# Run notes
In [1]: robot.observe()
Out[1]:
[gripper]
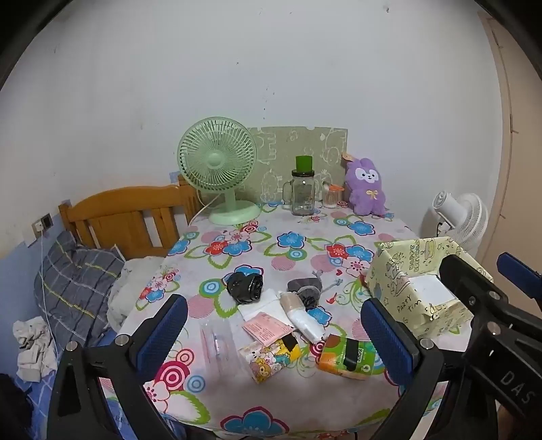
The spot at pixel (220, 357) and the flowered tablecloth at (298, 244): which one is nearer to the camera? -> The spot at pixel (220, 357)
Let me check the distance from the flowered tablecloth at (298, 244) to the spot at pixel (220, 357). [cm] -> Approx. 33.9cm
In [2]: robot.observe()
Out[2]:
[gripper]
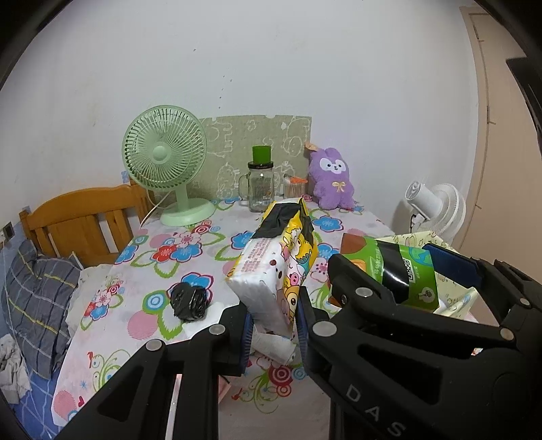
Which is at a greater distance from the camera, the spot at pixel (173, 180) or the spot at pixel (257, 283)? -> The spot at pixel (173, 180)
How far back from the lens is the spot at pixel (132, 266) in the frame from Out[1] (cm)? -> Approx. 62.0cm
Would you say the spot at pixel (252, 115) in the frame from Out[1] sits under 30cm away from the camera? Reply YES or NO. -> NO
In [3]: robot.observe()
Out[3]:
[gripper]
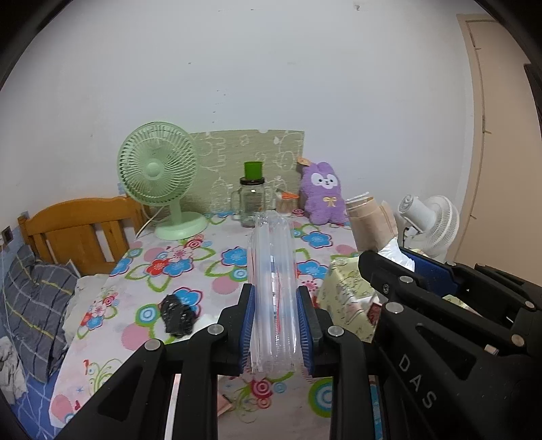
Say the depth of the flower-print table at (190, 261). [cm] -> Approx. 45.8cm
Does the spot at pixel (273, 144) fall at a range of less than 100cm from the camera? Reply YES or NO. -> YES
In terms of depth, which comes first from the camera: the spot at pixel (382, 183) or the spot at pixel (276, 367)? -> The spot at pixel (276, 367)
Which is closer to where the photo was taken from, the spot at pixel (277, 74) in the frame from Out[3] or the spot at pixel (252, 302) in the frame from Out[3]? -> The spot at pixel (252, 302) in the frame from Out[3]
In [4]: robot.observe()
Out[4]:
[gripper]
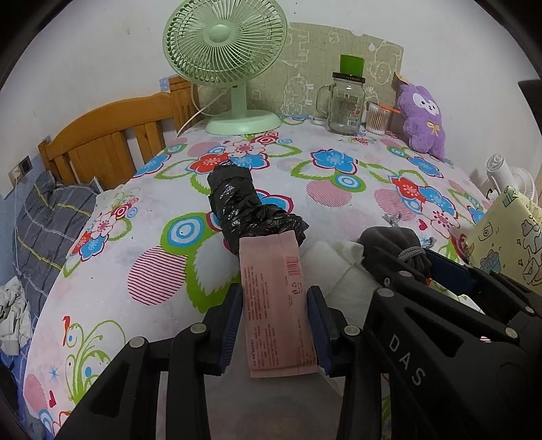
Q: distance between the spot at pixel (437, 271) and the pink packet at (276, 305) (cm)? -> Approx. 11.4cm
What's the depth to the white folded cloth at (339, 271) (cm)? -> Approx. 13.7cm
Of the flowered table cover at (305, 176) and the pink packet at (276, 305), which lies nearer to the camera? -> The pink packet
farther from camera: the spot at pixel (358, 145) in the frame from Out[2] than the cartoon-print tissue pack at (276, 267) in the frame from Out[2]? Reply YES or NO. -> YES
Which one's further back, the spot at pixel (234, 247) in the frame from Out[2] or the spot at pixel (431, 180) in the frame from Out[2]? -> The spot at pixel (431, 180) in the frame from Out[2]
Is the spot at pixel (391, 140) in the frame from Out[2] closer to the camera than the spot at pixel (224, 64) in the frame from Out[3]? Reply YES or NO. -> NO
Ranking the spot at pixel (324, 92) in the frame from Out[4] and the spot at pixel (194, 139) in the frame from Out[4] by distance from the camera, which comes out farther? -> The spot at pixel (324, 92) in the frame from Out[4]
